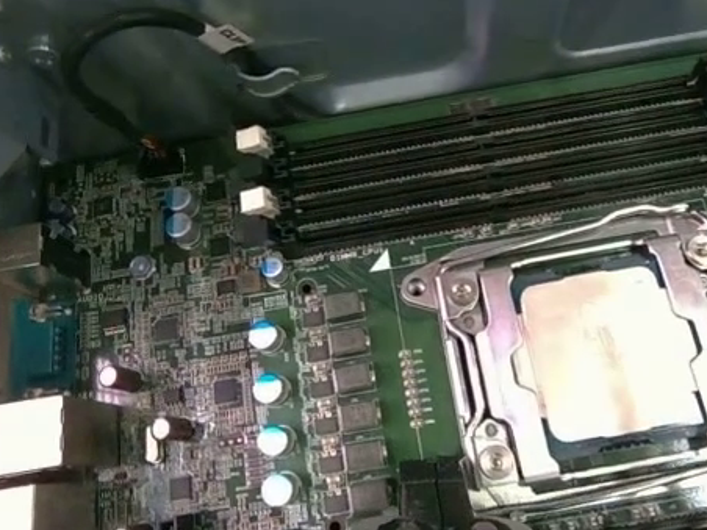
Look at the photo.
Q1. Now determine: the surface at (252,97) or the surface at (294,485), which is farther from the camera?
A1. The surface at (252,97)

Q2. depth check: the motherboard @ (213,330) vs the surface at (696,336), which is farther
A2. The motherboard @ (213,330)

Q3. Could you estimate how far the surface at (427,487) is from the camera?
A3. 5.3 in

Q4. Need depth of the surface at (138,283) from the camera.
A4. 7.6 in

Q5. I want to know how far the surface at (441,219) is from the camera.
A5. 7.3 in

Q6. The surface at (696,336) from the motherboard @ (213,330), distance?
A6. 5.3 in

Q7. What's the range from the camera to the surface at (618,155)?
A7. 7.2 in

